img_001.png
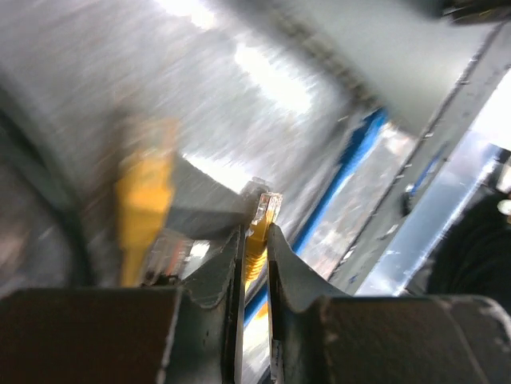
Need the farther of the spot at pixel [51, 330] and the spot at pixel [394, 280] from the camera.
spot at pixel [394, 280]

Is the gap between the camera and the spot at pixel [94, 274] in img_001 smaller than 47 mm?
nope

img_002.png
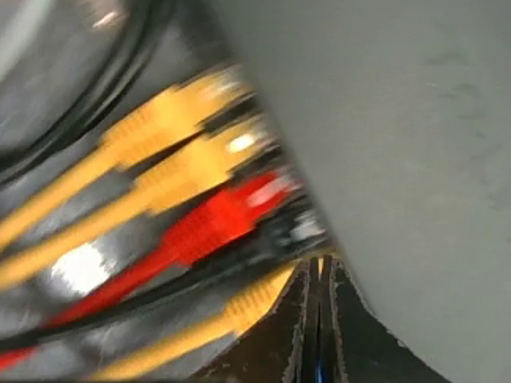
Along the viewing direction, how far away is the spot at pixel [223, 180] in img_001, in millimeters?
126

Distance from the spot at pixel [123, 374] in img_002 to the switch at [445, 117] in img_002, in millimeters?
114

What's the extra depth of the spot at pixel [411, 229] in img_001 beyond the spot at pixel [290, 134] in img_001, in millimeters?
297

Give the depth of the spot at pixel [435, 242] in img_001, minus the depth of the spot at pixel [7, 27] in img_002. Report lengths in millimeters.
545

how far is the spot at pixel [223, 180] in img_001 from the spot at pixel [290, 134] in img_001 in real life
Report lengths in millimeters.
38

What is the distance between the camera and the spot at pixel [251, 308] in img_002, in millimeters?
176

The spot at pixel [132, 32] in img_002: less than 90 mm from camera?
nope

